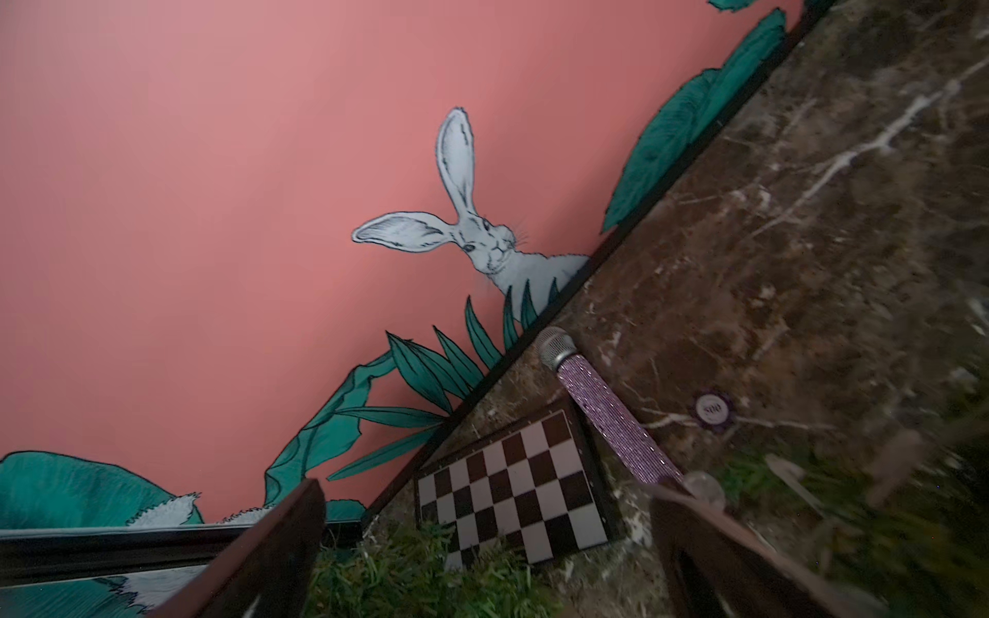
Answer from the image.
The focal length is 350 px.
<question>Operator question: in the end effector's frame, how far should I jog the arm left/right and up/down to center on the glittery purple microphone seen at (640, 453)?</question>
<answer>right 156 mm; down 200 mm</answer>
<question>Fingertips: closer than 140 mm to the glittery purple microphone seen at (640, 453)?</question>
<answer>no</answer>
